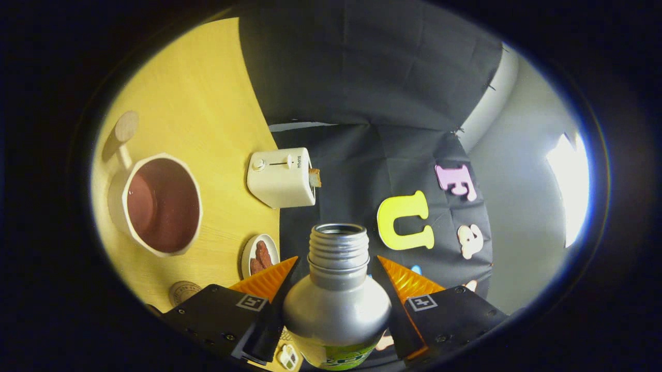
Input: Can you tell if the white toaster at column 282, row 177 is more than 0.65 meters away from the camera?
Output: No
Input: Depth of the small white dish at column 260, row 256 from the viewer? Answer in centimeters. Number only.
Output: 35
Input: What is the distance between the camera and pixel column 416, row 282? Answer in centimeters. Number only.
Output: 9
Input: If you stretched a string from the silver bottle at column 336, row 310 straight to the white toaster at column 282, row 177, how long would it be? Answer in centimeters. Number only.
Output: 38
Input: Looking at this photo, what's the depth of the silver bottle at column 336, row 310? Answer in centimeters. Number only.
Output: 7
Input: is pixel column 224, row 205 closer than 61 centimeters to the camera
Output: Yes
